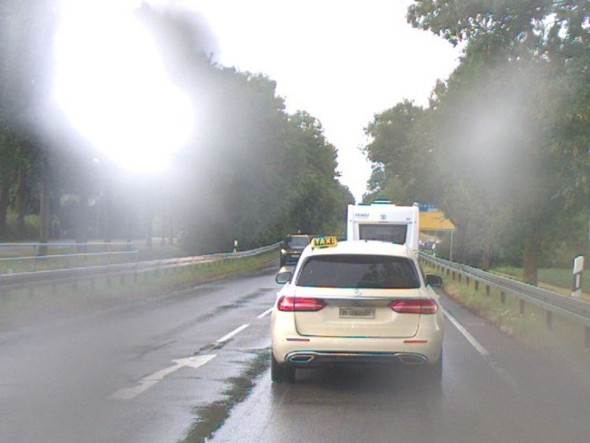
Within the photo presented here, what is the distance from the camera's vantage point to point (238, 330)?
2178cm

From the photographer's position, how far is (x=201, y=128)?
70.2 m

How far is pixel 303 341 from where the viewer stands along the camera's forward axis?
12693mm

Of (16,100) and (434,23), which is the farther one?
(16,100)

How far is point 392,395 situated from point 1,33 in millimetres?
46880

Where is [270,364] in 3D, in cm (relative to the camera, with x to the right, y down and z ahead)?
(-24, 136, 1281)

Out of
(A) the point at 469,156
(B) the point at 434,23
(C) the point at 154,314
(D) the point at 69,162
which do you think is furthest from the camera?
(D) the point at 69,162

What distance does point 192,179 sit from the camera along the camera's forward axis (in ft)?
256

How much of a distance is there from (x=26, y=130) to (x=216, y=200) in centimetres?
2494

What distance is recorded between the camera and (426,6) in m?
29.5

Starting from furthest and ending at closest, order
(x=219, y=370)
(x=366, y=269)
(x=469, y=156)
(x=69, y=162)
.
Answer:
1. (x=69, y=162)
2. (x=469, y=156)
3. (x=219, y=370)
4. (x=366, y=269)

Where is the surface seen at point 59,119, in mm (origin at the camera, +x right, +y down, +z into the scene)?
(-9857, -4101, 54983)

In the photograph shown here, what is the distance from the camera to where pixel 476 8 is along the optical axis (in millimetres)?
31521

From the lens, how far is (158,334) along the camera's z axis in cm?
2089

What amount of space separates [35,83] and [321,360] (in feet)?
163

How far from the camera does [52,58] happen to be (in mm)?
55879

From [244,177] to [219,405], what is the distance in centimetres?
6692

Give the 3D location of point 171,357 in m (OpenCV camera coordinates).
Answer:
(-1.57, 1.67, 16.56)

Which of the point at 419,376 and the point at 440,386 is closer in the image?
the point at 419,376

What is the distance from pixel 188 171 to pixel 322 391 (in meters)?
64.7

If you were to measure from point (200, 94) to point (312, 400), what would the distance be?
58506 millimetres

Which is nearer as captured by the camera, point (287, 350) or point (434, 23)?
point (287, 350)

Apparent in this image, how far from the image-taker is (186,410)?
1158 cm
